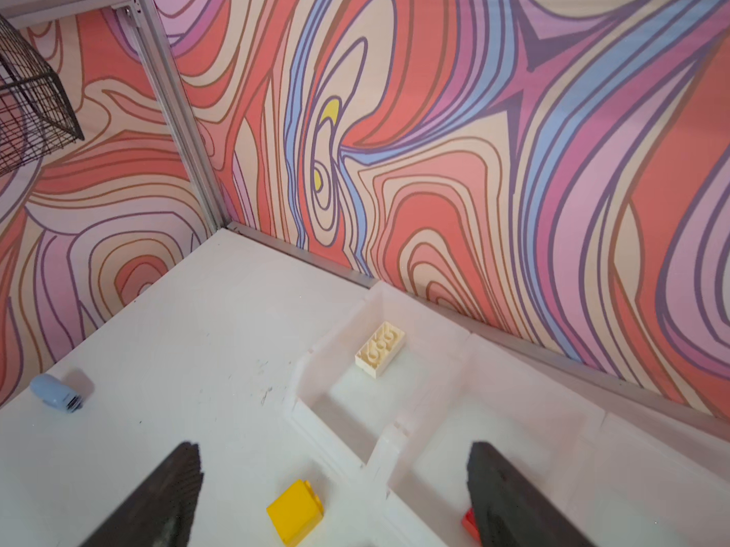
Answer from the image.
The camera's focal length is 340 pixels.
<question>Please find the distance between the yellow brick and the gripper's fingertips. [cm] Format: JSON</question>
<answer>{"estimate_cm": 27.5}</answer>
